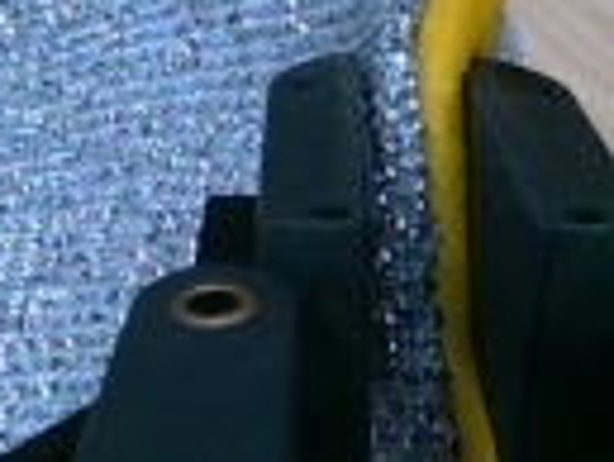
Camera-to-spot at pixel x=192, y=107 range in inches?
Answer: Approximately 4.4 inches
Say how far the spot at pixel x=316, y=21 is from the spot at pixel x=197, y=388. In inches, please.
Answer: Approximately 2.0 inches
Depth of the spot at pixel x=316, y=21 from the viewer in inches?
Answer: Approximately 4.1 inches
